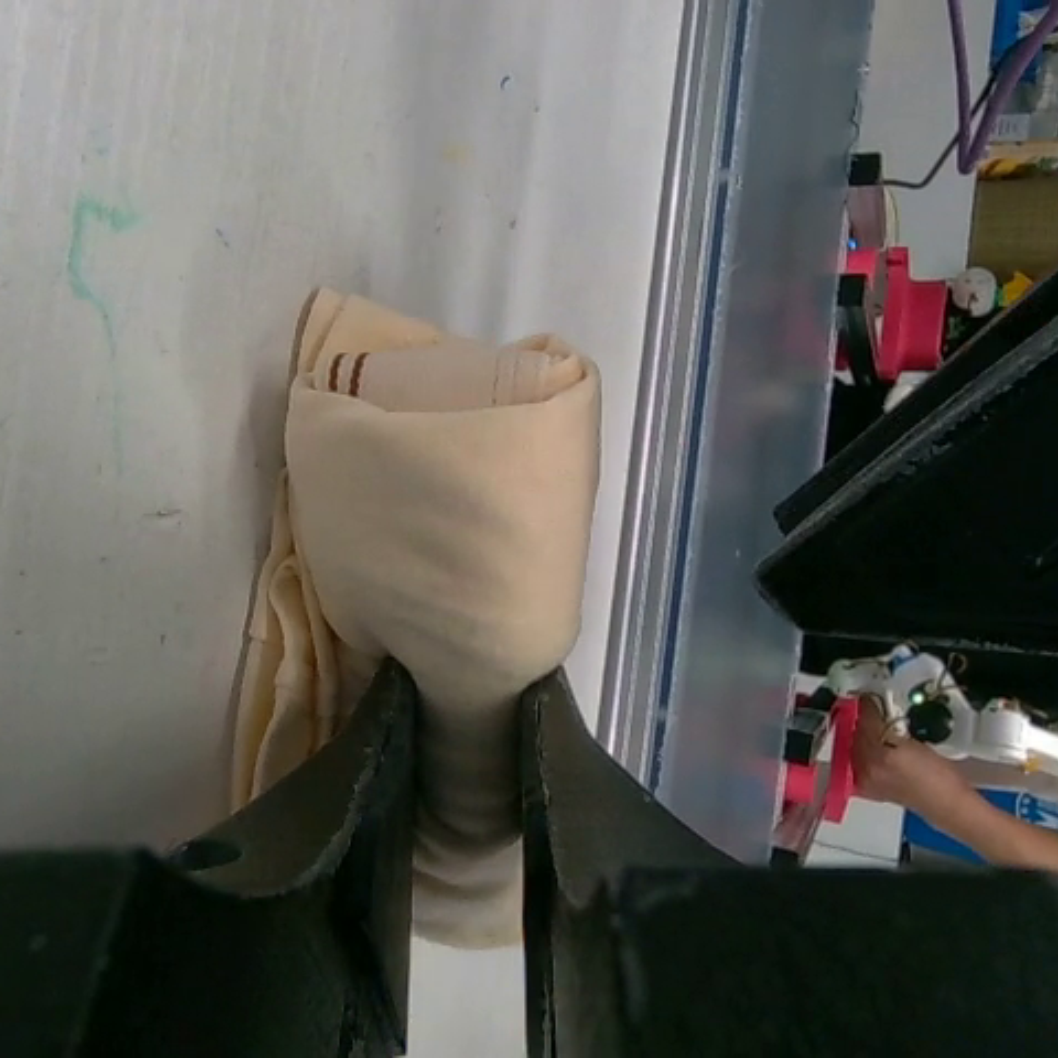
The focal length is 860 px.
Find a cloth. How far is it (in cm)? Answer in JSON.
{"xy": [433, 508], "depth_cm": 12.2}
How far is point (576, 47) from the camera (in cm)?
23.2
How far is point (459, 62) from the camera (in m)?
0.179
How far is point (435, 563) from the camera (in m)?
0.125
